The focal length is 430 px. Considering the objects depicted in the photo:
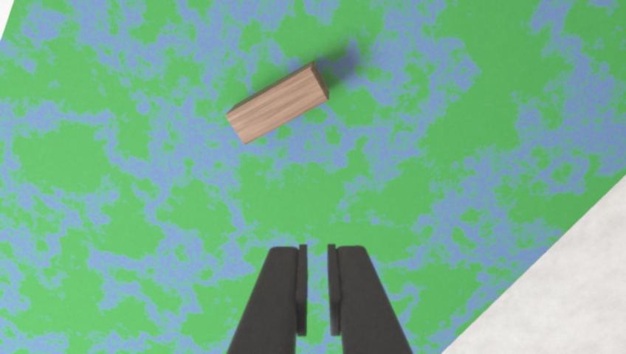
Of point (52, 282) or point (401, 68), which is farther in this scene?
point (52, 282)

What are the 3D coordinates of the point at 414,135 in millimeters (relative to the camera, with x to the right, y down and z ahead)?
(102, -42, 429)

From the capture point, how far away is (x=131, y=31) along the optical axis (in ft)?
1.320

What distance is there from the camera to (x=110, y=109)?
0.432 meters

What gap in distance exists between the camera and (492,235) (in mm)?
468

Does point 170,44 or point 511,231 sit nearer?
point 170,44

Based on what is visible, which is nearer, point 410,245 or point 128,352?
point 410,245

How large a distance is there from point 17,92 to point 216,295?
0.992ft

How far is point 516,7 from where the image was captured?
380mm

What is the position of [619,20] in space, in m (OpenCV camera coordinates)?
(0.272, -0.139, 0.380)

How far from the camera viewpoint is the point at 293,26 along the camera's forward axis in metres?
0.394

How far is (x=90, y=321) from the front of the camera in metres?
0.538

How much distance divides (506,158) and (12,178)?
524mm

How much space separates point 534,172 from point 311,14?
274 mm

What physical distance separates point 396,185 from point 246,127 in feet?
0.554

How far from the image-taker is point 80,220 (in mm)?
483

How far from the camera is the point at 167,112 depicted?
43.1cm
